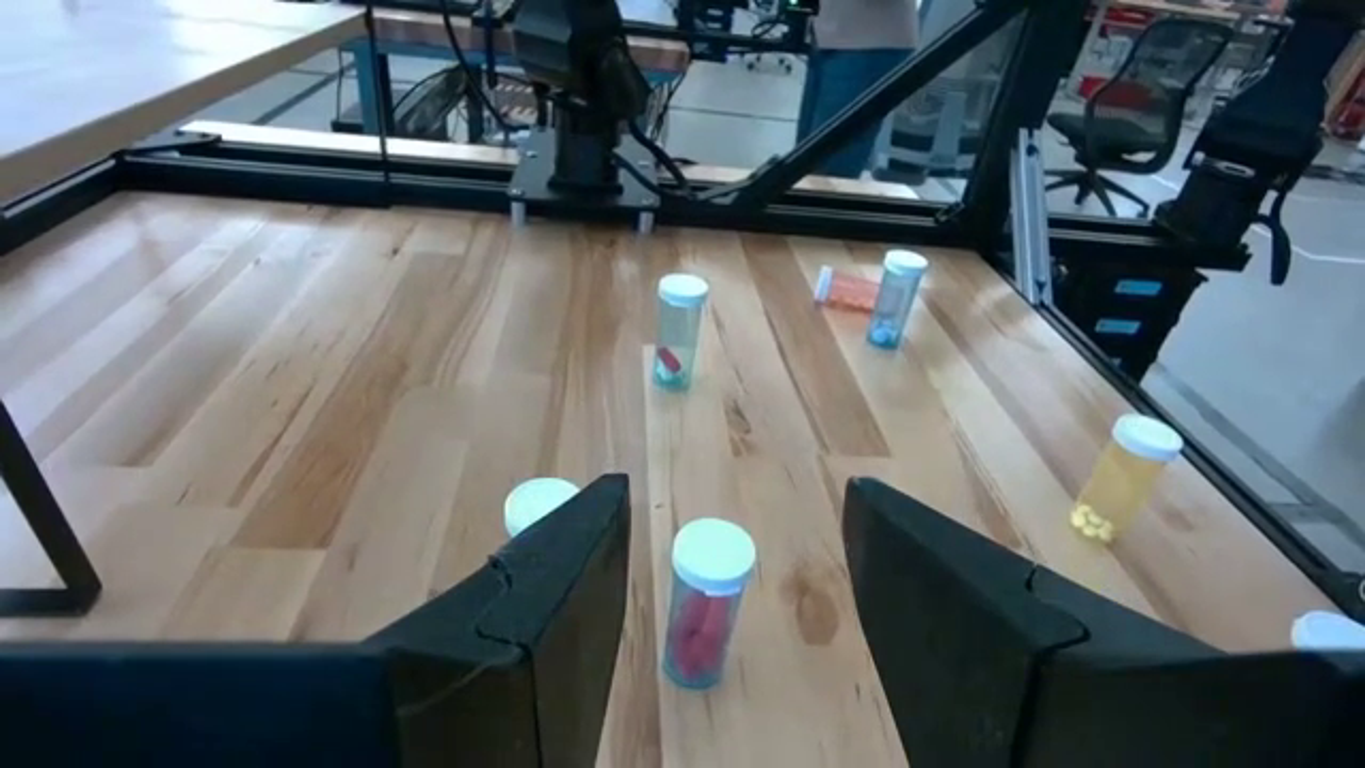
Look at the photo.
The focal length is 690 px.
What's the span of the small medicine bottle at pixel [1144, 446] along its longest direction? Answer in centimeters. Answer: 6.4
